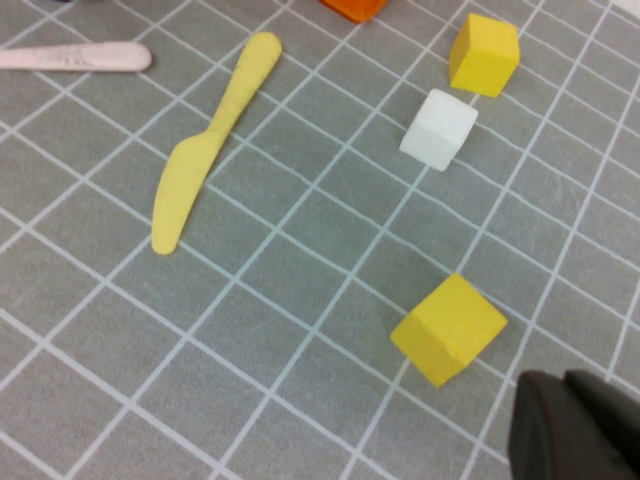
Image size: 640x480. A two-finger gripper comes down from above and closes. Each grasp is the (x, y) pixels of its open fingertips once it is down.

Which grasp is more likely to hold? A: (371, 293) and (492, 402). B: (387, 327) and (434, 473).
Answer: A

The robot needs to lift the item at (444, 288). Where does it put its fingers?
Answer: [[387, 299], [491, 379]]

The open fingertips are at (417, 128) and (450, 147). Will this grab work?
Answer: No

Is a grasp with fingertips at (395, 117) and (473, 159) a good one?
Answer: Yes

